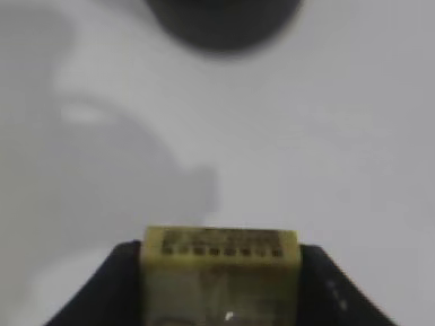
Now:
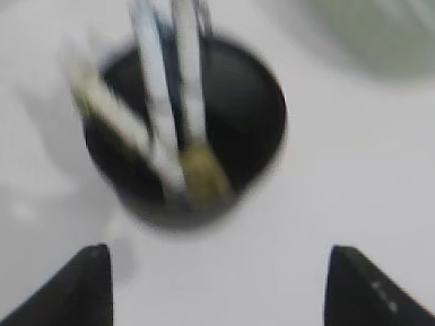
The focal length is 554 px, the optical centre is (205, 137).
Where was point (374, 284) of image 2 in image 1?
on the gripper
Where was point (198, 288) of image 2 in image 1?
[261, 142]
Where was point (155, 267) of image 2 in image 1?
[212, 125]
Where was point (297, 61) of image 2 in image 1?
out of view
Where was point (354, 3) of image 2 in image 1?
out of view
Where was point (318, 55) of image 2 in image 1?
out of view
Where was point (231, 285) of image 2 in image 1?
[297, 137]
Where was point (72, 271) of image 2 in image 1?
on the gripper
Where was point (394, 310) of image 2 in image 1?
on the gripper
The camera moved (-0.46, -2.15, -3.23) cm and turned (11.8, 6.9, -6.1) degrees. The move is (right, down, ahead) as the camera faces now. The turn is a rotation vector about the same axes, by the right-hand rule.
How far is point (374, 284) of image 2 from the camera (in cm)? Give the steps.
Match in image 1: it moves with the camera, so can't triangulate
Depth ≈ 9.8 cm
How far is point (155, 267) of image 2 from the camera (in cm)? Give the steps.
Match in image 1: (212, 125)
Lens distortion: small
With the camera's turn undone = (212, 125) rotated by (-11.8, -6.9, 6.1) degrees = (140, 238)
Parallax in y = 238 - 267 = -29 px
Pixels from centre = 238 - 137 = 101 px
Depth = (focal length × move down - pixels from centre × move ahead) / parallax = (554 × (-2.15) - 101 × (-3.23)) / (-29) = (-1191.1 - (-326.23)) / (-29) = -864.87 / (-29) = 29.8 cm
